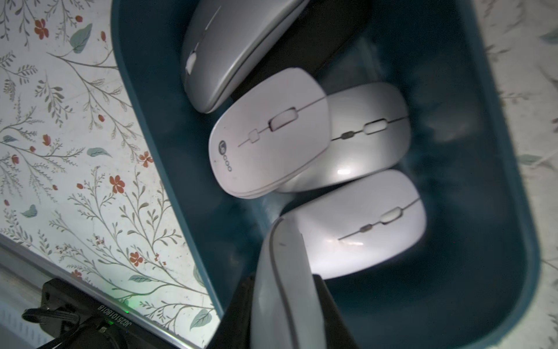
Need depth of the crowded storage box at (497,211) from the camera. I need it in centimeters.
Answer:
9.2 cm.
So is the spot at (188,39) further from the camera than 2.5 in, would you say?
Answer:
Yep.
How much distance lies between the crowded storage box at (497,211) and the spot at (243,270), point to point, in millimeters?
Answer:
149 mm.
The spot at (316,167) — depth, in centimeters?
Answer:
13.4 cm.
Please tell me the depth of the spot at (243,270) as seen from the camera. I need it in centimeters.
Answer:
14.6 cm.
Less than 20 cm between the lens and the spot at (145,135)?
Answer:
Yep.
